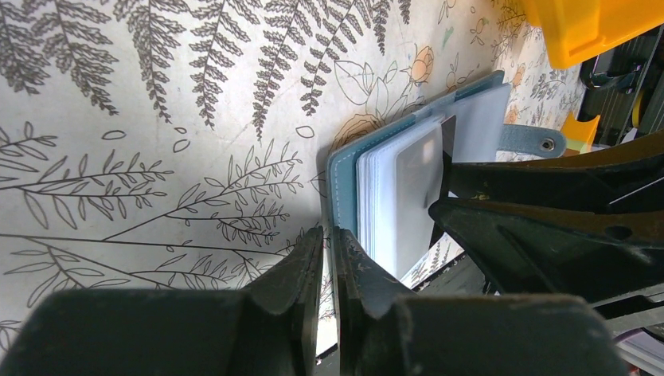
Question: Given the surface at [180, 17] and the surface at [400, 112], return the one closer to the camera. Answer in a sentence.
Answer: Comparing the surface at [180, 17] with the surface at [400, 112], the nearer to the camera is the surface at [180, 17].

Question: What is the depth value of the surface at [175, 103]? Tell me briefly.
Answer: The surface at [175, 103] sits 9.2 cm from the camera.

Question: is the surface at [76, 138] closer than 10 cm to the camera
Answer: Yes

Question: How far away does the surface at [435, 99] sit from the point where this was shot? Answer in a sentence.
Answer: The range from the camera to the surface at [435, 99] is 18.1 cm.

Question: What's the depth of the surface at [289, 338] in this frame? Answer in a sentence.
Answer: From where the picture was taken, the surface at [289, 338] is about 6.5 cm away.

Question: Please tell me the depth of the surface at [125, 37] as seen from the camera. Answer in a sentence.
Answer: The surface at [125, 37] has a depth from the camera of 7.9 cm.

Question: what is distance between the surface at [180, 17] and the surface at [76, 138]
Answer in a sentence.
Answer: Measured in 3D, the distance from the surface at [180, 17] to the surface at [76, 138] is 3.9 cm.

